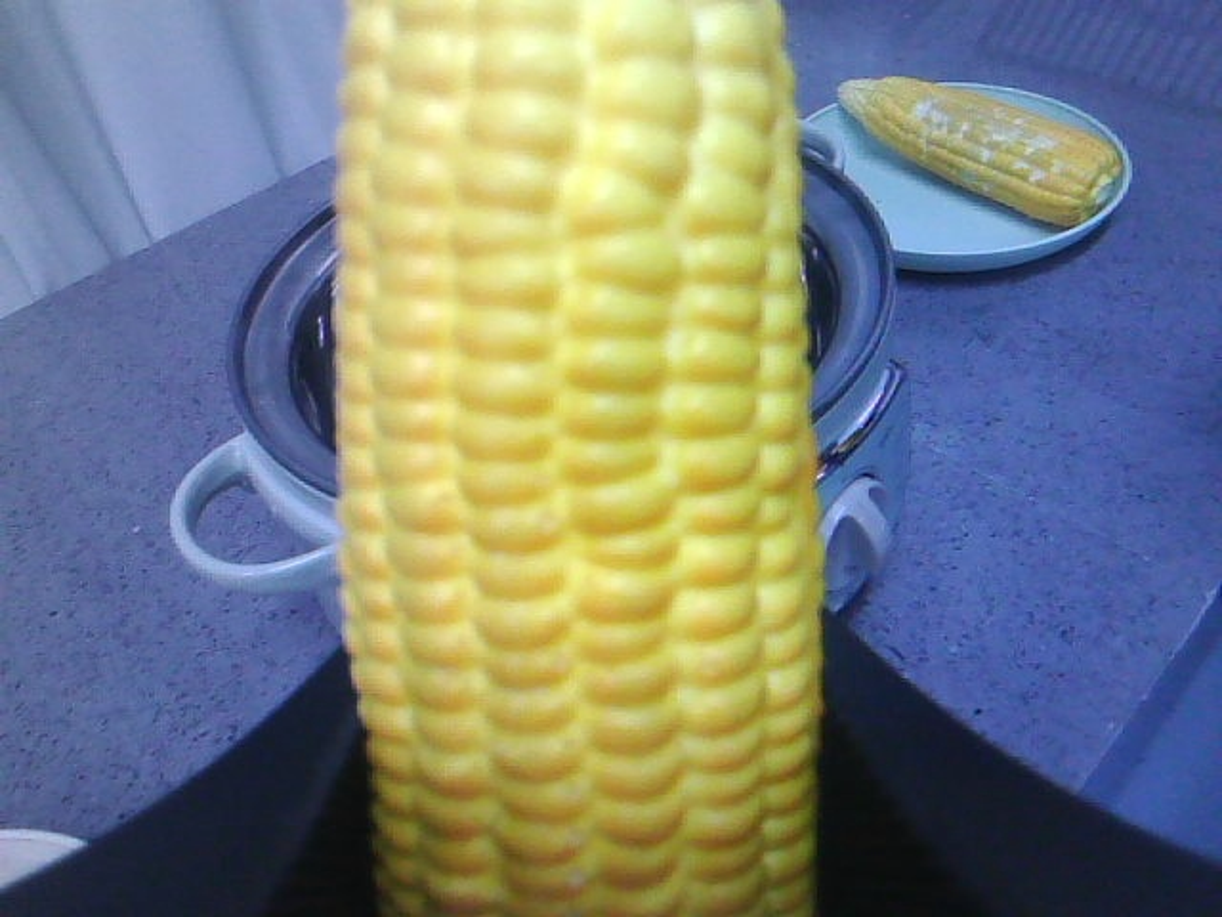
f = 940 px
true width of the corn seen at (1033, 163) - 5.1 centimetres
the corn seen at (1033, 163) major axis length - 17.8 centimetres
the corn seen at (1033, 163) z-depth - 51.9 centimetres
